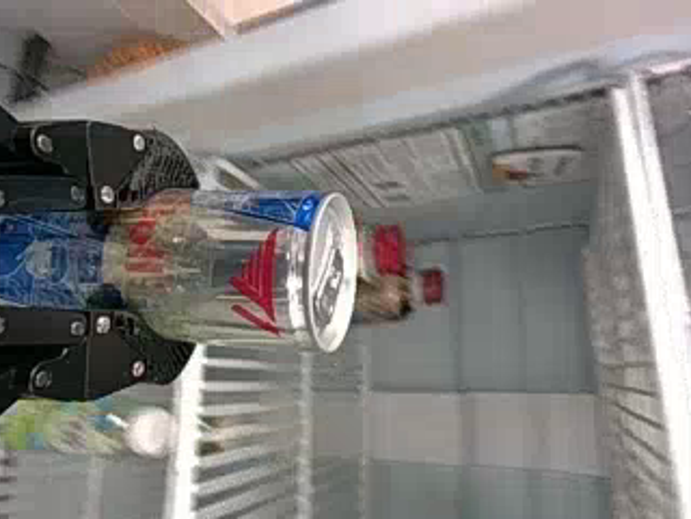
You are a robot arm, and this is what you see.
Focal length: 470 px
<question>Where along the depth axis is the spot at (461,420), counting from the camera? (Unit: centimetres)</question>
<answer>Roughly 56.3 cm from the viewpoint.</answer>
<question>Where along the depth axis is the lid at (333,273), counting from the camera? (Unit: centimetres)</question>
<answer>Roughly 15.6 cm from the viewpoint.</answer>
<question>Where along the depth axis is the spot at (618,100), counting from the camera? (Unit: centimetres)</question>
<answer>Roughly 24.8 cm from the viewpoint.</answer>
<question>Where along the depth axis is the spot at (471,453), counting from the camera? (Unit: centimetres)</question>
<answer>Roughly 55.1 cm from the viewpoint.</answer>
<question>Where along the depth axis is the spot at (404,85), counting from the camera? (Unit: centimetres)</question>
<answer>Roughly 29.0 cm from the viewpoint.</answer>
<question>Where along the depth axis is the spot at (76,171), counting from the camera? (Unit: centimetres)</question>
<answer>Roughly 13.0 cm from the viewpoint.</answer>
